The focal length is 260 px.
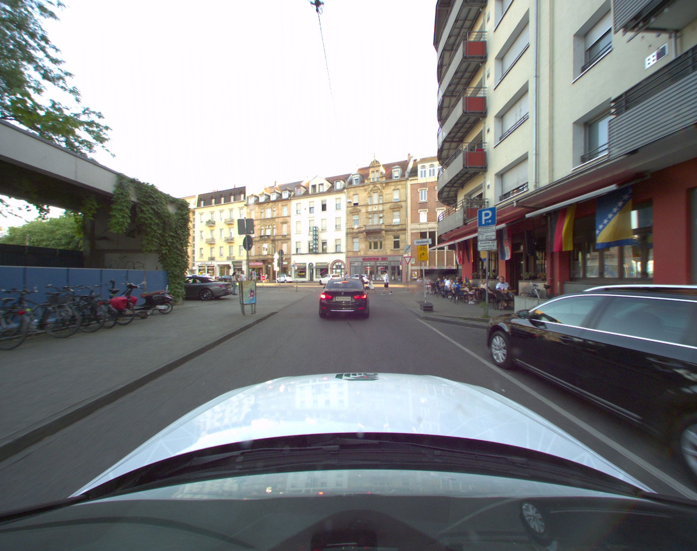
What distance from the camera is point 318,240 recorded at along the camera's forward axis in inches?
1891

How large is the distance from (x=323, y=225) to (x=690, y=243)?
45.1 m

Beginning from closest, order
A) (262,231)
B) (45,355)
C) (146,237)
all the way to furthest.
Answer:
(45,355), (146,237), (262,231)

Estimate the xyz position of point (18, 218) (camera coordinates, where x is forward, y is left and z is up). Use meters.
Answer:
(13.34, 17.13, 2.81)

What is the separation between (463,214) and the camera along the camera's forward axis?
43.3 feet

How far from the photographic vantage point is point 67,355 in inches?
186

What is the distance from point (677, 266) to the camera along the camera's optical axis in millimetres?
5817

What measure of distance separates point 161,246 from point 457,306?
539 inches

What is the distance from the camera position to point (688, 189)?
5.71 metres

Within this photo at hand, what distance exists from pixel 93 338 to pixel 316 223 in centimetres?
4395

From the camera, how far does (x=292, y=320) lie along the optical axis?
8.98 metres

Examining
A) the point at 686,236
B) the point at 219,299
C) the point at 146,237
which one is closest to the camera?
the point at 686,236

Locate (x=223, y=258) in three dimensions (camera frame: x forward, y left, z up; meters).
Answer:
(57.76, 28.68, 3.46)

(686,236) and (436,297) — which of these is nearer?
(686,236)

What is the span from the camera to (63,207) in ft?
35.5

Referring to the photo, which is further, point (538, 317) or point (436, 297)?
point (436, 297)

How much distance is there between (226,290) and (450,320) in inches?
503

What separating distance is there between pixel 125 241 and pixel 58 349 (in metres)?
9.07

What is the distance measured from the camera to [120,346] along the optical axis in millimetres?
5346

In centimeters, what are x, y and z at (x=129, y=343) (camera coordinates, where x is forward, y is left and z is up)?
(559, 481, -147)

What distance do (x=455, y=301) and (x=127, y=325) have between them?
13.4 m

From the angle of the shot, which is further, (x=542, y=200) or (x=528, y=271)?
(x=528, y=271)

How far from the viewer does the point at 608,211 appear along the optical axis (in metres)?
7.06
